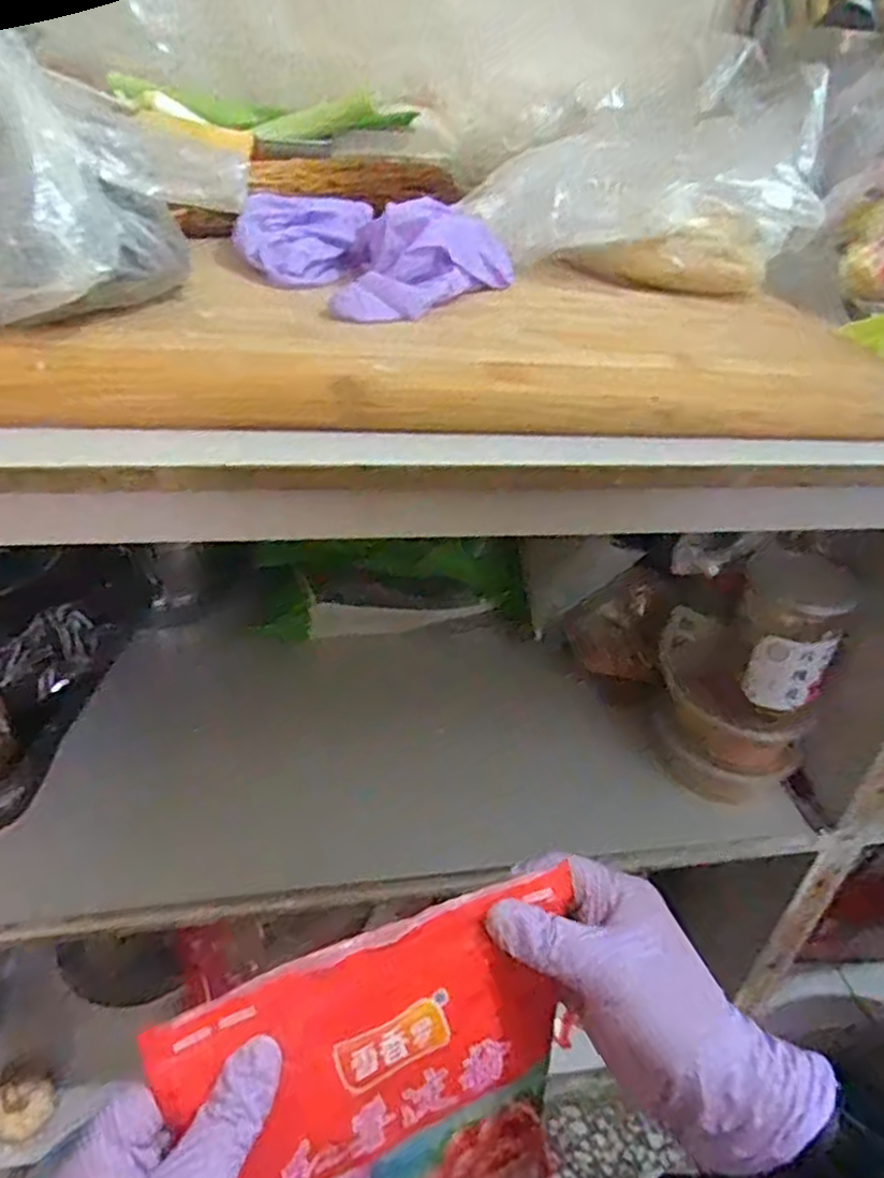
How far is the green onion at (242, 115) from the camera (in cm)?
58.4
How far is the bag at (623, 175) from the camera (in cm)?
47.8
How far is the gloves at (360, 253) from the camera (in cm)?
40.5
